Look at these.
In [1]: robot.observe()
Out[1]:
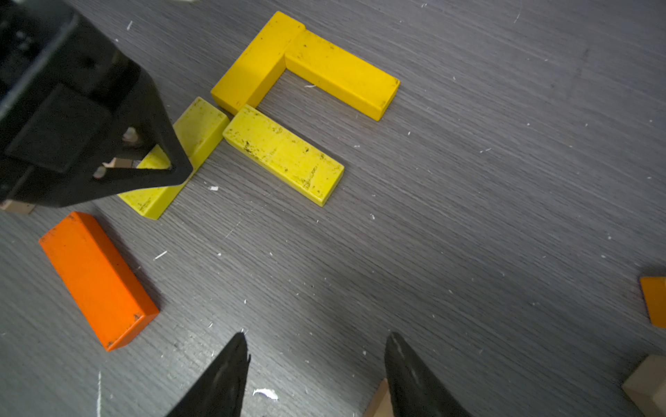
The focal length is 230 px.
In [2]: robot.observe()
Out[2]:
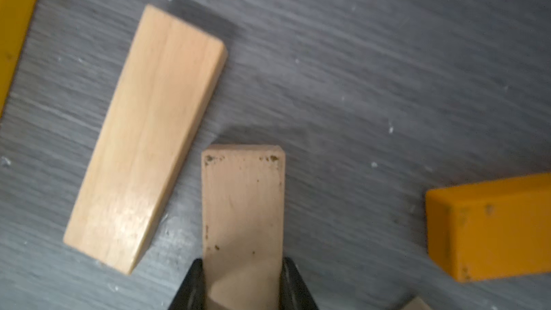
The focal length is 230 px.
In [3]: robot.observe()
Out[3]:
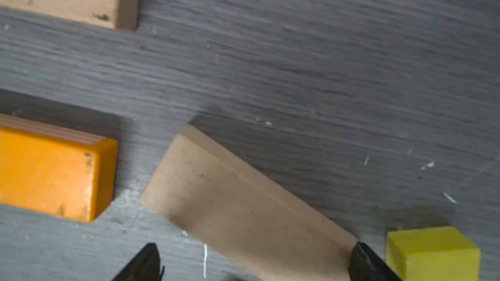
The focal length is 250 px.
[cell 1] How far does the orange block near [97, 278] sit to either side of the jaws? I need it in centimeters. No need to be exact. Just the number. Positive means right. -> -14
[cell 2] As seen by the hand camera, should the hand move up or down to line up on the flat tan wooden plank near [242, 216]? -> up
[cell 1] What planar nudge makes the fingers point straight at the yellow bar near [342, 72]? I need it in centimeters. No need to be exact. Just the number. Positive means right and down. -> (+1, -10)
